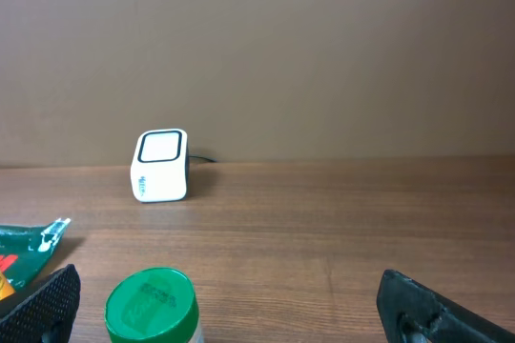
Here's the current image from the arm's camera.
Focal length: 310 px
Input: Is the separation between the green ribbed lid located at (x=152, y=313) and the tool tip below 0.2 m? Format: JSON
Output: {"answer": true}
